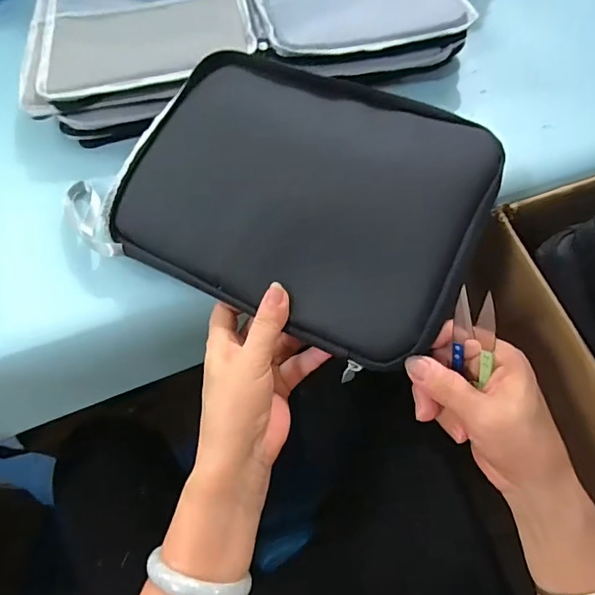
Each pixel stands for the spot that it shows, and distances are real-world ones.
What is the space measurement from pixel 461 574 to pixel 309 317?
0.30 m

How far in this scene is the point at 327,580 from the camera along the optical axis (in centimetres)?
45.3

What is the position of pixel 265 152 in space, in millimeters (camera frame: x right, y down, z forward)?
(-26, -117, 359)

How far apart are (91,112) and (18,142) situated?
0.298 feet

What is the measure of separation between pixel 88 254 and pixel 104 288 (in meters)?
0.04

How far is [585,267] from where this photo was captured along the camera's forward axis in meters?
0.38

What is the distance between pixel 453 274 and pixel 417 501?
26.9 centimetres

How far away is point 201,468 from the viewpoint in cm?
28.2

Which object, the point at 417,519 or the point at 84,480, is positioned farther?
the point at 84,480

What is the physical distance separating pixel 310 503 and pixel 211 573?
0.772 feet

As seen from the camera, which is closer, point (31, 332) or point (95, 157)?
point (31, 332)

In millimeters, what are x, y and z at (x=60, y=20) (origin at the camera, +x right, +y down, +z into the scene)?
(-260, -303, 487)

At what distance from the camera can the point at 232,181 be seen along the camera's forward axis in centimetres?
35.2

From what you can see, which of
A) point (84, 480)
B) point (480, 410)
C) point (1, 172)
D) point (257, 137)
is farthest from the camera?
point (84, 480)

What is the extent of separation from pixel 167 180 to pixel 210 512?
9.73 inches

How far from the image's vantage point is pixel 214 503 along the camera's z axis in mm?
276

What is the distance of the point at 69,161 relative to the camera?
0.46 metres

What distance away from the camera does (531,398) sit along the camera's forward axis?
0.912ft

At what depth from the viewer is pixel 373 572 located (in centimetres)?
44.7

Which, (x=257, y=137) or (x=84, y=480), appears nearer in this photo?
(x=257, y=137)

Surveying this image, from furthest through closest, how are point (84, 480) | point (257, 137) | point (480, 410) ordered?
point (84, 480) > point (257, 137) > point (480, 410)

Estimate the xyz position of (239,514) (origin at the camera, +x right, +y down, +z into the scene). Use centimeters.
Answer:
(-3.7, 13.7, 28.1)

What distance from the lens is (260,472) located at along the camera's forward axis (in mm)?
293
